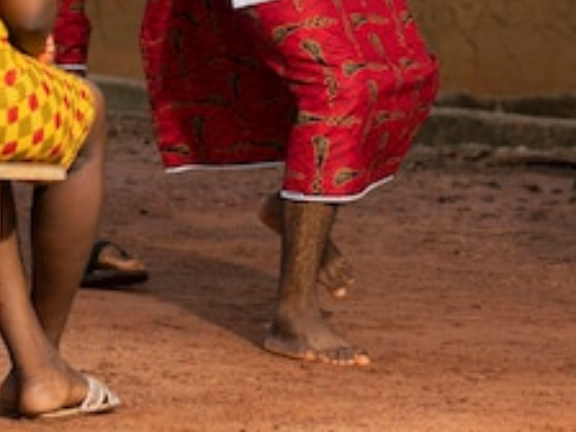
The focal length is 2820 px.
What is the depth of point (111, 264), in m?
8.08
